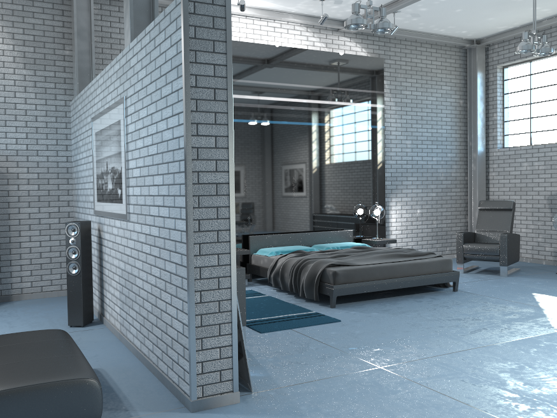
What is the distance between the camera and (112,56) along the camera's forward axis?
7.52m

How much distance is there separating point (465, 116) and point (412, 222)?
7.63 feet

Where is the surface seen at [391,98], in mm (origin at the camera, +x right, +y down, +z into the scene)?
(1943, -1905, 9753)

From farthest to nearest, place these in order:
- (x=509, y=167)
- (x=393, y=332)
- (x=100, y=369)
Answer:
(x=509, y=167) → (x=393, y=332) → (x=100, y=369)

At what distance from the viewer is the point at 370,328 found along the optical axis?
5.36 meters

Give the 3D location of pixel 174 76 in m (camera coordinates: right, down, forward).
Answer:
(-0.65, -0.83, 3.50)

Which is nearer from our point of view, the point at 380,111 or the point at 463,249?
the point at 463,249

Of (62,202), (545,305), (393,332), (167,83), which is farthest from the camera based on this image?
(62,202)

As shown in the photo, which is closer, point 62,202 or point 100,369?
point 100,369

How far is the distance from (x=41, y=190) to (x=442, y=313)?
5.06m

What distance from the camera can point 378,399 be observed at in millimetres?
3564

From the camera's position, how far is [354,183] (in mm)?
9243

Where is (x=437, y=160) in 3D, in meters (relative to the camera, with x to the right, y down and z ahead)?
(2.89, -0.87, 10.29)

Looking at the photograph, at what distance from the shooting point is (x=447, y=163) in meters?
10.4

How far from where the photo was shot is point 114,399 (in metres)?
3.63

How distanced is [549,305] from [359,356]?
9.69ft

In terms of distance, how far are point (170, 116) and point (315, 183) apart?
545 centimetres

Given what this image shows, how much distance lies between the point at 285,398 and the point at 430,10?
271 inches

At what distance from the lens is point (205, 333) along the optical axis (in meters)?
3.43

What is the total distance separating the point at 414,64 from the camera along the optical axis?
999 centimetres

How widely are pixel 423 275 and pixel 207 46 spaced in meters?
4.48

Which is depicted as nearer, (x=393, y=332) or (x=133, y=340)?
(x=133, y=340)

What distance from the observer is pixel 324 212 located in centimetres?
899
